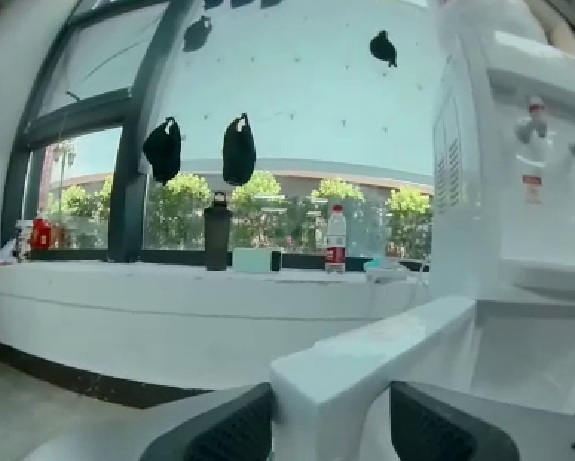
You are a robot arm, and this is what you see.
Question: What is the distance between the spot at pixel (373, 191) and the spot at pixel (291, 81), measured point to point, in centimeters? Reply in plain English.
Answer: It's about 57.8 cm.

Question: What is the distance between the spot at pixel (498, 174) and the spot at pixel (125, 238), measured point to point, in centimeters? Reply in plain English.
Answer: It's about 104.2 cm.

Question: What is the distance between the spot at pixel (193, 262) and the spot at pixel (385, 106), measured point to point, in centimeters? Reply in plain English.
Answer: It's about 99.4 cm.

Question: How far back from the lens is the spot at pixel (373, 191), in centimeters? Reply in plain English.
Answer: It's about 86.7 cm away.

